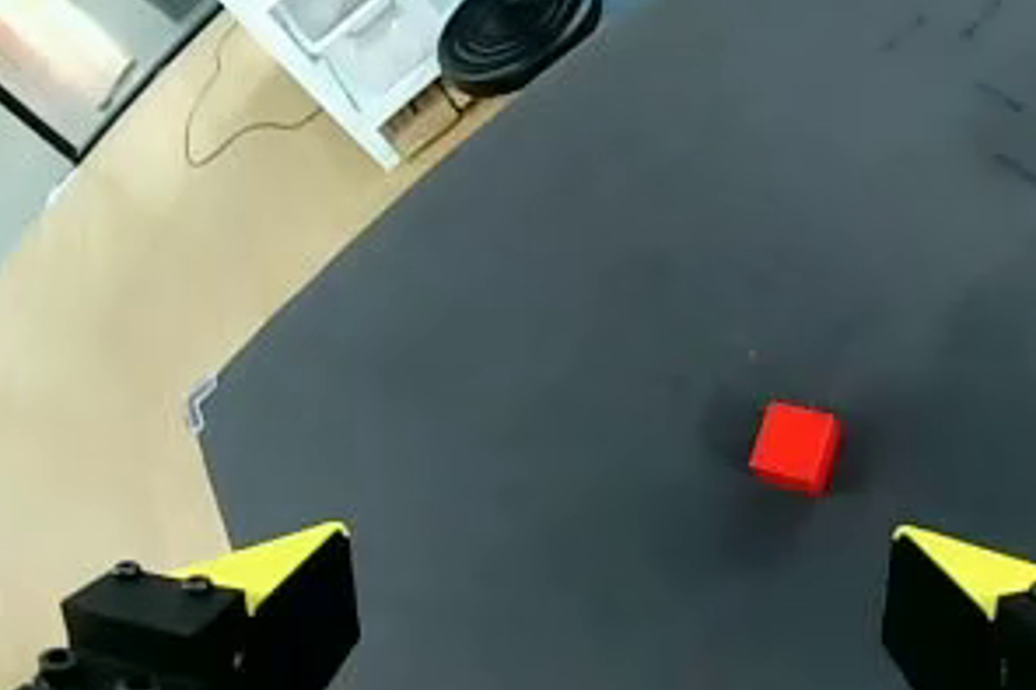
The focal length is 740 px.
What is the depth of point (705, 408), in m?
0.356
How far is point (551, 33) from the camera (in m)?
1.202
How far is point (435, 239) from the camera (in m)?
0.480
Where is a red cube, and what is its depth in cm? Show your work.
Pixel: (796, 446)
Edge pixels: (784, 488), (806, 407)
Size in the image = sqrt((806 - 784)**2 + (488 - 407)**2) = 84 px
Real size ~ 3.6 cm
Distance from the camera = focal length * real size / size in the image = 740 * 3.6 / 84 = 31.7 cm
